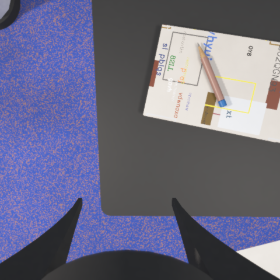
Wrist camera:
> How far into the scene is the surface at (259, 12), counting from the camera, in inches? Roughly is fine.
15 inches.
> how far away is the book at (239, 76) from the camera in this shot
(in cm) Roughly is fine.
The depth is 37 centimetres.
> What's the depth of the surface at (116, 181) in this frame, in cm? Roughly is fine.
It's about 41 centimetres away.
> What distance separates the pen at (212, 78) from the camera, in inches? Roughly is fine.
Roughly 14 inches from the viewpoint.
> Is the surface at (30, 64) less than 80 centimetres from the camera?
Yes.
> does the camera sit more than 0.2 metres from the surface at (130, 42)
Yes.
